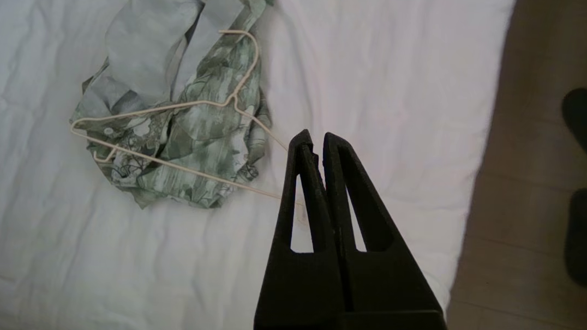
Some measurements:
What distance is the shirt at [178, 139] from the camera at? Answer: 0.498 meters.
